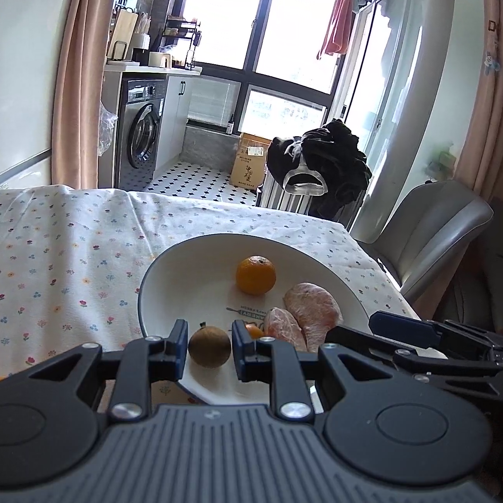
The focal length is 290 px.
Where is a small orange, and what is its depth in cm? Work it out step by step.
Pixel: (256, 276)
Endpoints: (235, 275), (275, 275)
Size in pixels = 275 - 235 = 40 px
Real size ≈ 3.8 cm
Distance = focal length × real size / size in pixels = 290 × 3.8 / 40 = 27.6 cm
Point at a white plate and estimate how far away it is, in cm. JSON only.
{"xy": [189, 283], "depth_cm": 26.2}
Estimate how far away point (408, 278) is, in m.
0.800
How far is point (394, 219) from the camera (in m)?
1.027
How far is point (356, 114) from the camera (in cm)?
156.9
